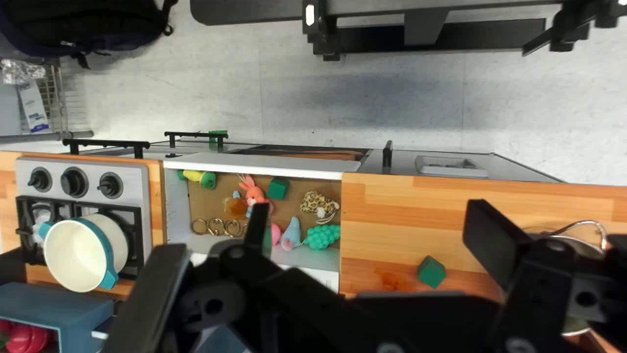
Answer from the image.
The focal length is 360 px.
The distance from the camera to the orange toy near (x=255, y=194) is 26.6 inches.
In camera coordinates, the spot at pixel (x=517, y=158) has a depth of 38.8 inches.
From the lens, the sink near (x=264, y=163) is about 25.1 inches away.
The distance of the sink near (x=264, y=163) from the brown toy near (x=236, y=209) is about 4.5 inches.
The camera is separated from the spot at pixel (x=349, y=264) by 22.2 inches.
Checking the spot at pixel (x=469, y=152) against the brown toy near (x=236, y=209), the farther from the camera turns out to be the spot at pixel (x=469, y=152).
